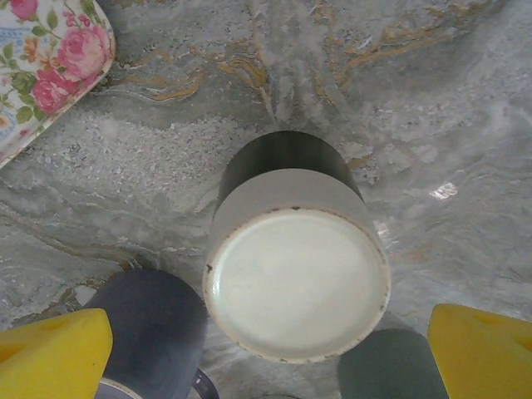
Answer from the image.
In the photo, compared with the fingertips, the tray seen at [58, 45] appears higher.
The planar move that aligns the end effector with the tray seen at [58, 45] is 119 mm to the left and 74 mm up.
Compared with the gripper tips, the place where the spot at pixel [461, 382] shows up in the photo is lower.
